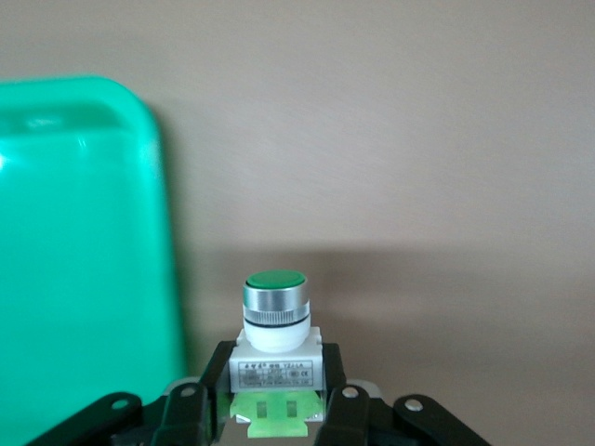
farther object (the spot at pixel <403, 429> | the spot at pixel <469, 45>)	The spot at pixel <469, 45>
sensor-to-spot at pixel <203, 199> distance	238 millimetres
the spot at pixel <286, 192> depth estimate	236 millimetres
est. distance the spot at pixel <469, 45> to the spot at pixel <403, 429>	227 millimetres
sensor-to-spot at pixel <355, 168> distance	234 millimetres
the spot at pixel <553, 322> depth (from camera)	238 millimetres
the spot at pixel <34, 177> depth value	240 millimetres
